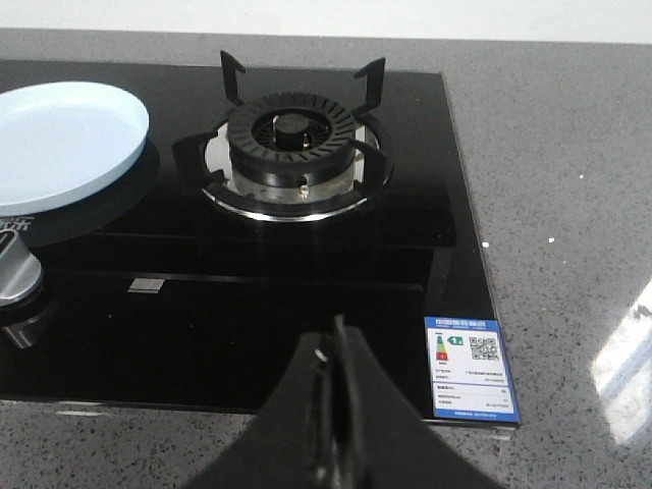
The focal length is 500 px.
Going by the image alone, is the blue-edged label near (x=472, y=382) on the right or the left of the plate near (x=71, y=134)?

right

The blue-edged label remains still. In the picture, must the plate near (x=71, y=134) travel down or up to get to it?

down

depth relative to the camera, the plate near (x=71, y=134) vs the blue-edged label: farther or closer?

farther

